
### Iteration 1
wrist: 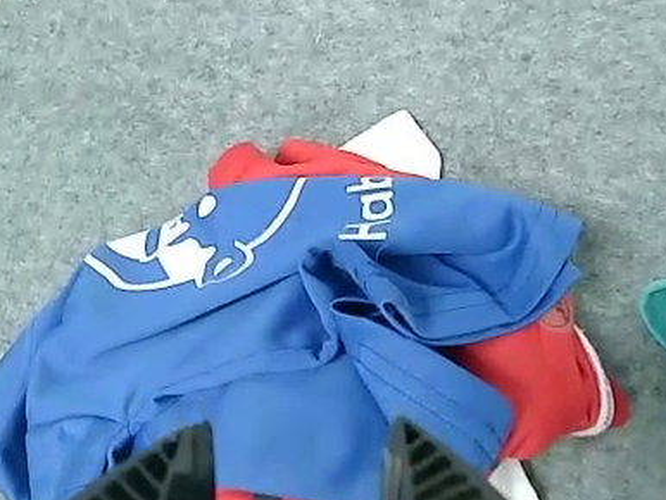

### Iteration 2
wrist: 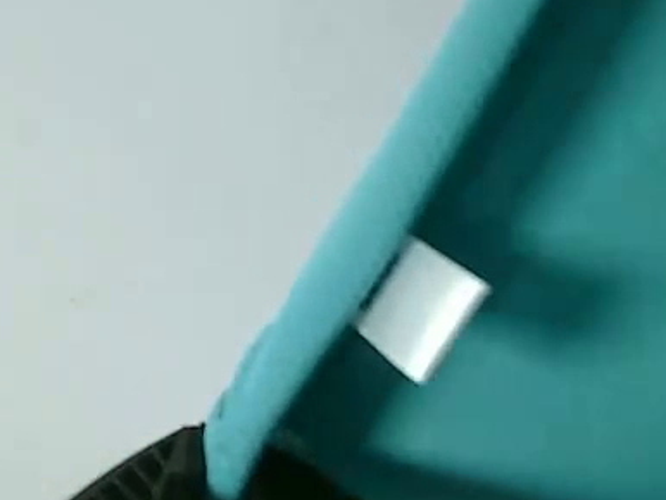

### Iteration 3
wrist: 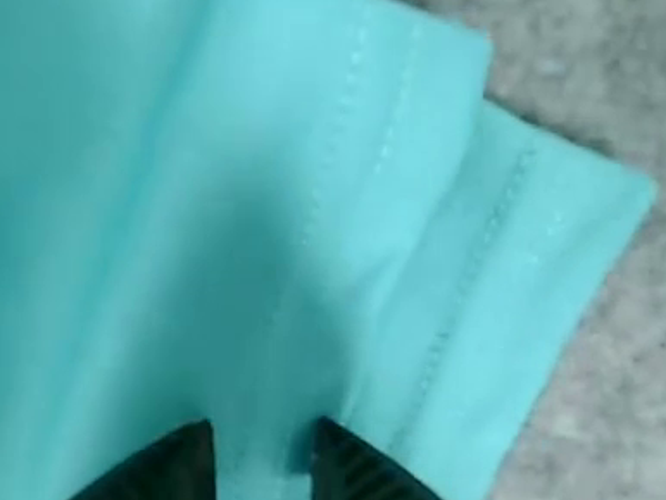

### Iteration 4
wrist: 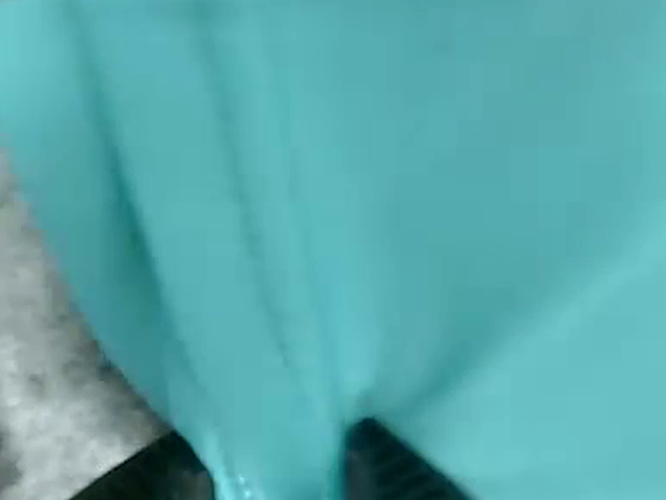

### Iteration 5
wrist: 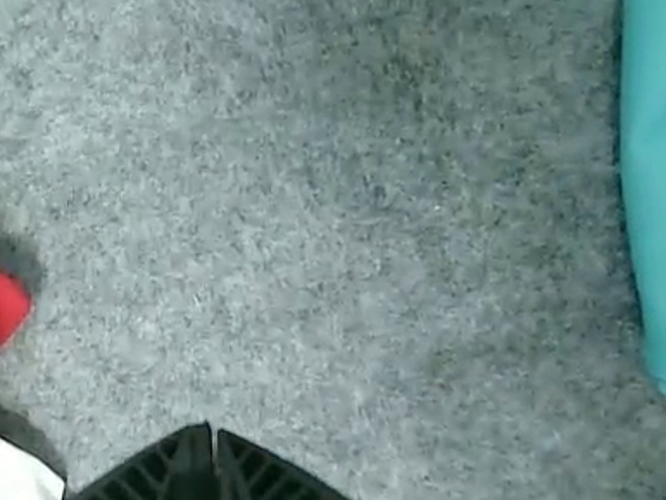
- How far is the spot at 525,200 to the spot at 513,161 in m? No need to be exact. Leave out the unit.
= 0.01
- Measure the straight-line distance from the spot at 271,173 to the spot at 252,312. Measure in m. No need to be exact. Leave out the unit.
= 0.04
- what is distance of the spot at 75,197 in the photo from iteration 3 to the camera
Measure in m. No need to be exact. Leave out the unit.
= 0.11
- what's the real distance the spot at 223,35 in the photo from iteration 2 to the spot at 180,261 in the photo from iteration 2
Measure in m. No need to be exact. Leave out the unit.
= 0.12
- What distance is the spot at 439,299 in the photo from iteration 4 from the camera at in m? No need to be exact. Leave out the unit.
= 0.11
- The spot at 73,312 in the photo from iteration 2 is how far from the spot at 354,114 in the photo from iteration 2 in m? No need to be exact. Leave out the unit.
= 0.20
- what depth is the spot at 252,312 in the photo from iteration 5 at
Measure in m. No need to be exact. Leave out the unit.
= 0.22
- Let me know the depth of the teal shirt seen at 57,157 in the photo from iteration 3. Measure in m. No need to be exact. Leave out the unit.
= 0.10
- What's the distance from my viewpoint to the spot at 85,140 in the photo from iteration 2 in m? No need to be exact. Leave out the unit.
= 0.40
